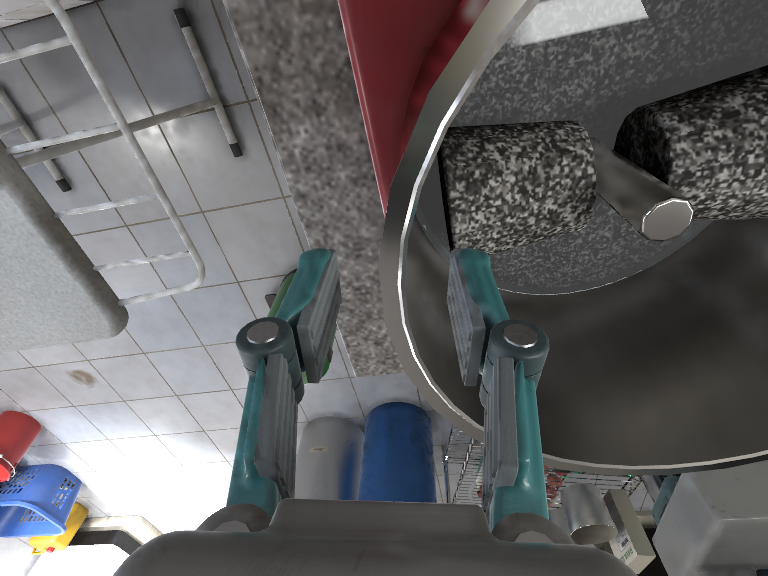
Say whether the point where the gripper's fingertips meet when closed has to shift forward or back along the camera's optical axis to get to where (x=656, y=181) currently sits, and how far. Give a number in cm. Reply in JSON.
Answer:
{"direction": "forward", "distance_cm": 5.7}

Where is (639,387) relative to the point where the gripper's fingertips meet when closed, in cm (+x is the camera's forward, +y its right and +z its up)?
(11.6, 16.5, -6.2)

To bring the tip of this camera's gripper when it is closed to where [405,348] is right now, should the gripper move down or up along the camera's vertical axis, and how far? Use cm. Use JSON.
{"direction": "down", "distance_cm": 2.3}

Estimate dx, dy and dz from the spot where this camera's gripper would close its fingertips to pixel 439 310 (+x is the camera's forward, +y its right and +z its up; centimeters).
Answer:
(10.9, 3.2, -1.1)

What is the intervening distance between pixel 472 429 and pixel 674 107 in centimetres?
20.6

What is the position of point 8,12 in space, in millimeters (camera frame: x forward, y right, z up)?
(899, -879, 645)

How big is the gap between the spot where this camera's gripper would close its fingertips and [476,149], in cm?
12.1

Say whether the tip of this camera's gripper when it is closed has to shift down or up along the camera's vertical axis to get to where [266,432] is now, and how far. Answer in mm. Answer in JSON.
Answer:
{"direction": "down", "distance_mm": 26}

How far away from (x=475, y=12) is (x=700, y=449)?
0.825 ft

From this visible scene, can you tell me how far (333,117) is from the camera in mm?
350

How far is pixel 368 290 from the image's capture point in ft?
1.511

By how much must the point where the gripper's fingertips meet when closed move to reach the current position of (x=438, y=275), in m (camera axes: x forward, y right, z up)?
(0.149, 0.037, 0.013)

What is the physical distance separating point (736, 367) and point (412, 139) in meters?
0.255

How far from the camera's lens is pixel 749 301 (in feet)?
0.820

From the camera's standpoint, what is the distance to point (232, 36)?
3.382 feet

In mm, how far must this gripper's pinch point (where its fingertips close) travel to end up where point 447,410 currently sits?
85

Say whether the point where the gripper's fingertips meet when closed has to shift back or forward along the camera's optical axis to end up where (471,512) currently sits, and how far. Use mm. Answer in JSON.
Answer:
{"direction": "back", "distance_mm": 79}

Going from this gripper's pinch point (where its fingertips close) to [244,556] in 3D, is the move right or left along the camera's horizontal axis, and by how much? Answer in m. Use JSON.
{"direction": "left", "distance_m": 0.021}

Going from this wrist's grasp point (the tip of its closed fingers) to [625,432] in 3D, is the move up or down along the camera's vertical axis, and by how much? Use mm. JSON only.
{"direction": "down", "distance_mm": 83}

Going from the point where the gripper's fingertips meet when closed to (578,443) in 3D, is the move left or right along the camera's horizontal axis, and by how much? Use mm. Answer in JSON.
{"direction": "right", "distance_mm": 110}
